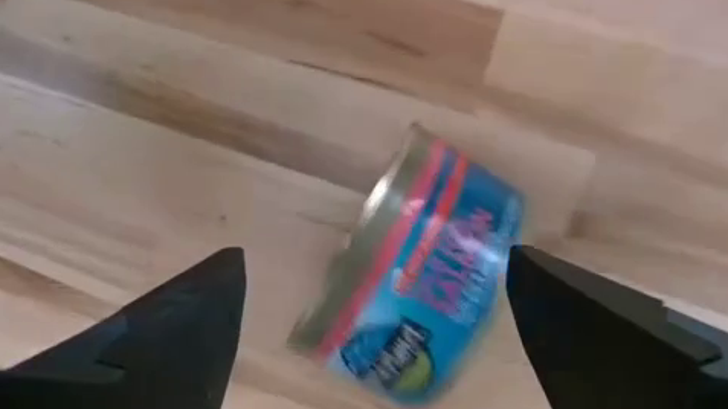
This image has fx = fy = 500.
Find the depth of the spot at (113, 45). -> ~0.222 m
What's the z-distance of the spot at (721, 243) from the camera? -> ~0.194 m
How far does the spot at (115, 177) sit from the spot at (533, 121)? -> ~0.188 m
